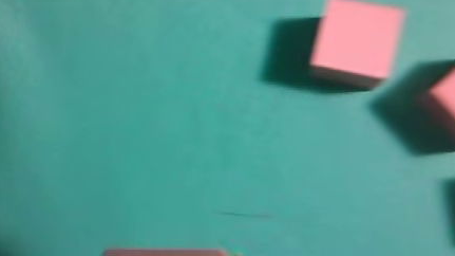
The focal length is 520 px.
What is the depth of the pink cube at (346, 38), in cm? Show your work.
Physical size ≈ 3.2 cm
Endpoints: (318, 32), (395, 51)
Size in pixels = √((395 - 318)² + (51 - 32)²) = 79 px
Distance from the camera = focal length · physical size / size in pixels = 520 · 3.2 / 79 = 21.1 cm
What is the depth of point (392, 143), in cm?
24.2
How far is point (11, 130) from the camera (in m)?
0.285
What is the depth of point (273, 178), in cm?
25.3
